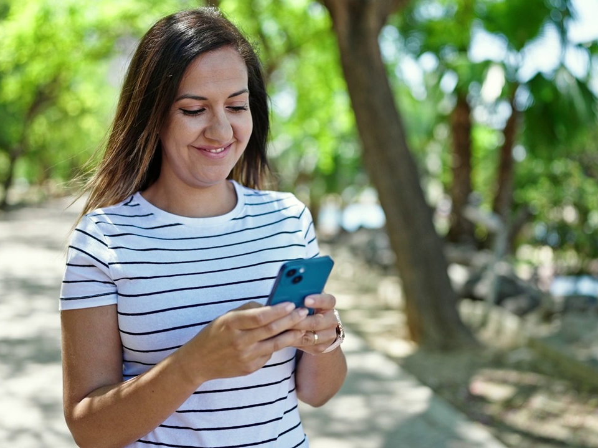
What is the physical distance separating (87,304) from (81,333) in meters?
0.07

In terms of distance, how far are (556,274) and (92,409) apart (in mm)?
12226

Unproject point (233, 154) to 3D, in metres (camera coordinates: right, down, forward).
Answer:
(-0.16, -0.17, 1.84)

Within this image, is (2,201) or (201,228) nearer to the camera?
(201,228)

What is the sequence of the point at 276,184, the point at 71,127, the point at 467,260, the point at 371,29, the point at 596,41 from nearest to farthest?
1. the point at 276,184
2. the point at 371,29
3. the point at 596,41
4. the point at 467,260
5. the point at 71,127

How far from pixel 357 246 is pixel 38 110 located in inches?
602

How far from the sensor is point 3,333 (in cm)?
750

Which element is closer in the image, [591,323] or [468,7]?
[591,323]

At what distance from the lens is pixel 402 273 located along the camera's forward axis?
773 cm

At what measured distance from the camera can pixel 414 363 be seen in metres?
7.37

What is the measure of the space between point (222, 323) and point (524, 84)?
1015 centimetres

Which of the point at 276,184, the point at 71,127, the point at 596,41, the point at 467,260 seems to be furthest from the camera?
the point at 71,127

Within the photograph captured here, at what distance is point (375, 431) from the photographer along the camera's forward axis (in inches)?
194

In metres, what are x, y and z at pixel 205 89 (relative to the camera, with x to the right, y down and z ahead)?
(-0.22, -0.31, 1.76)

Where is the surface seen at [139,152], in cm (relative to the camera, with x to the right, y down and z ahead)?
(-39, -18, 187)

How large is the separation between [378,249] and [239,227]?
1332 cm

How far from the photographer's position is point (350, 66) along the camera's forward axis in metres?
7.44

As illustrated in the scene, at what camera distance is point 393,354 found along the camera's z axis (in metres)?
7.81

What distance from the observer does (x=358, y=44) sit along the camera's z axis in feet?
24.2

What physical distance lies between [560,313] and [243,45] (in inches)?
318

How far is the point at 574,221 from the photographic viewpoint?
12.4m

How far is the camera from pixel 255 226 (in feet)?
6.30

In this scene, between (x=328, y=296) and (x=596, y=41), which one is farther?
(x=596, y=41)
